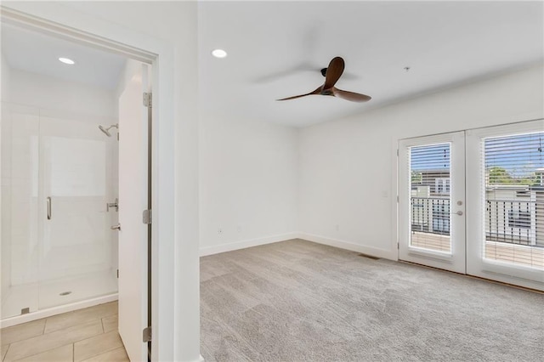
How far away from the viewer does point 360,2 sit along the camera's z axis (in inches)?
75.1

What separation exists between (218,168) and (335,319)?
11.0 ft

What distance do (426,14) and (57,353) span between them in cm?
408

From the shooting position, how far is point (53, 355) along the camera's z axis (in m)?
1.85

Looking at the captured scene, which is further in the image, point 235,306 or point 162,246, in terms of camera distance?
point 235,306

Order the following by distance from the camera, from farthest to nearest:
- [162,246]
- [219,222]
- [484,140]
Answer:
[219,222], [484,140], [162,246]

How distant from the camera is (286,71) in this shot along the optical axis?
3021 mm

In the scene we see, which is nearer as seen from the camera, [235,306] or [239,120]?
[235,306]

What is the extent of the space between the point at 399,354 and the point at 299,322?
84 cm

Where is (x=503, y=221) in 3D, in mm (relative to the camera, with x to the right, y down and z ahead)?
(3026, 528, 3123)

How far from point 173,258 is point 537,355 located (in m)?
2.81

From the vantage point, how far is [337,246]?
5062 mm

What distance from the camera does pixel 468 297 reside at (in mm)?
2758

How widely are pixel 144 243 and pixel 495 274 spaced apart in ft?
13.8

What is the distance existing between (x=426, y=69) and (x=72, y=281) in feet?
16.7

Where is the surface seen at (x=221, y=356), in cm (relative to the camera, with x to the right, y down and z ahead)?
(-39, 134, 182)

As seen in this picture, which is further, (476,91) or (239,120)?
(239,120)

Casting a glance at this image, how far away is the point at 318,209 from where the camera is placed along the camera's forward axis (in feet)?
18.2

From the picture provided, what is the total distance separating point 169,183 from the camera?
1.50m

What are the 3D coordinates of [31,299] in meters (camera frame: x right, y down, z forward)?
(-2.45, 1.21, 2.44)

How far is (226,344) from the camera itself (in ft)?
6.43

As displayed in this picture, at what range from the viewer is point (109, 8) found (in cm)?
132

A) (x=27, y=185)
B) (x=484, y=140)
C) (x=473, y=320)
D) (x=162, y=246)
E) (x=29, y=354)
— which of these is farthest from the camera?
(x=484, y=140)
